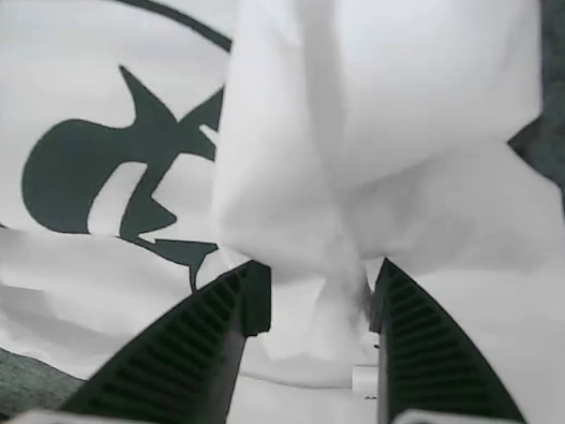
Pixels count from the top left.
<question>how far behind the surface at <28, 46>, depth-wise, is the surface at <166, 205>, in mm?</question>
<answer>26 mm</answer>
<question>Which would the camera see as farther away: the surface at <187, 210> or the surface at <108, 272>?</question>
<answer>the surface at <108, 272></answer>
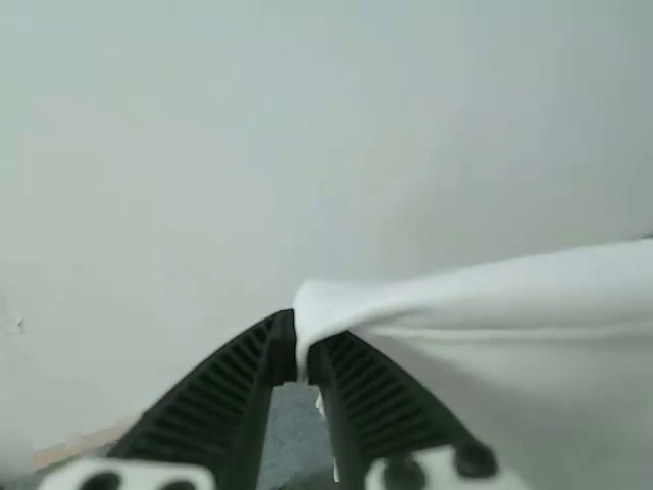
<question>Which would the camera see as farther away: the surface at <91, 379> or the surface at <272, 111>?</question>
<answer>the surface at <91, 379></answer>
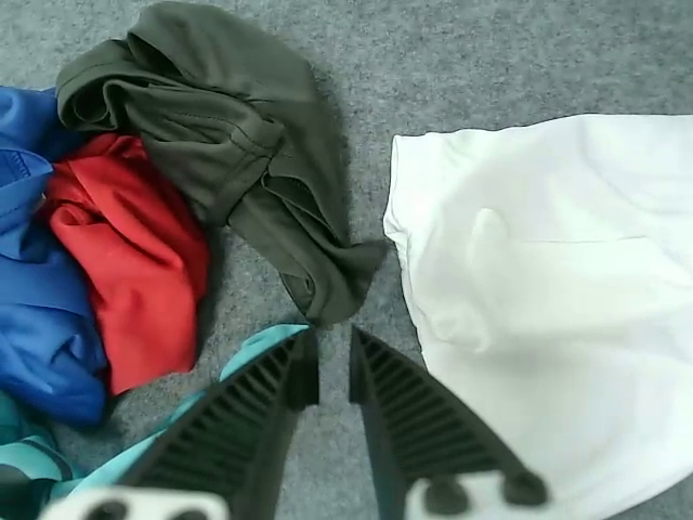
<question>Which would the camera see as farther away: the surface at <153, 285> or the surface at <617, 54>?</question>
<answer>the surface at <617, 54></answer>
